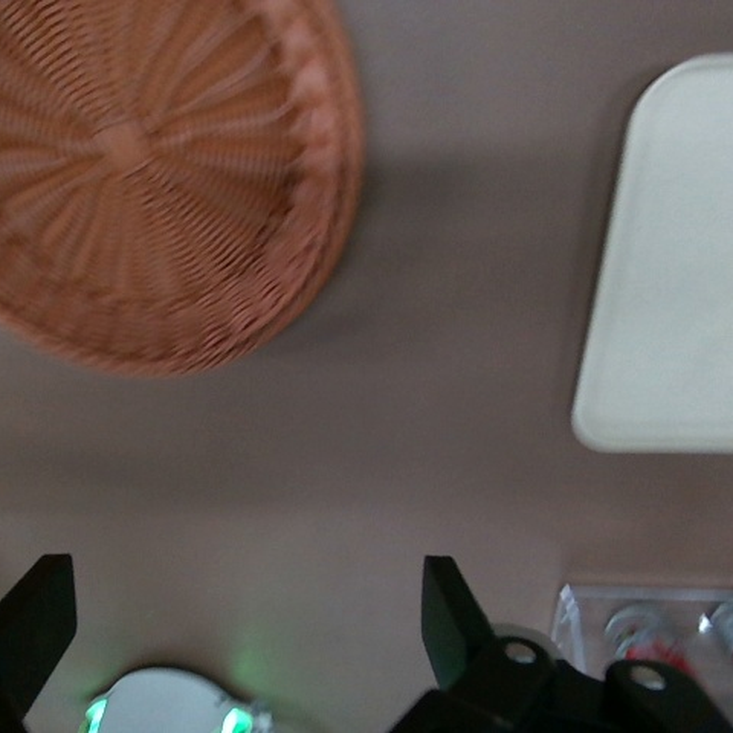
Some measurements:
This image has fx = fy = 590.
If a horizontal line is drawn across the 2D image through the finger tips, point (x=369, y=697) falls below it.
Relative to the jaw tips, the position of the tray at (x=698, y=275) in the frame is higher.
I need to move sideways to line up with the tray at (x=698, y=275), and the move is 280 mm right.
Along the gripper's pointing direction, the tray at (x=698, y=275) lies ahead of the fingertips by 242 mm.
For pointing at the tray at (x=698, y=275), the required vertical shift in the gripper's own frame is up.
